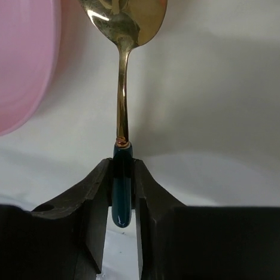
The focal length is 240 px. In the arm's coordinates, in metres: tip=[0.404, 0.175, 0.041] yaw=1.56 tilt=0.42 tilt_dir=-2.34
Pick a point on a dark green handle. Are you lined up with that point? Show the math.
Dark green handle: pixel (122, 196)
Spot straight below the gripper: (122, 164)
Error right in the image: about 0.001 m
Error up in the image: about -0.023 m
Image right, in the arm's axes = (cos(yaw), sin(yaw)) = (cos(1.56), sin(1.56)) = (0.011, 1.000)
Image up, in the arm's axes = (-sin(yaw), cos(yaw)) = (-1.000, 0.011)
Move = error right * image right + error up * image up = 0.001 * (0.011, 1.000) + (-0.023) * (-1.000, 0.011) = (0.023, 0.001) m
Goal = tip + move = (0.404, 0.175) + (0.023, 0.001) = (0.427, 0.176) m
Length of the move = sqrt(0.023^2 + 0.001^2) = 0.023 m
Lined up (within 0.02 m)? 0.023 >= 0.02, so no
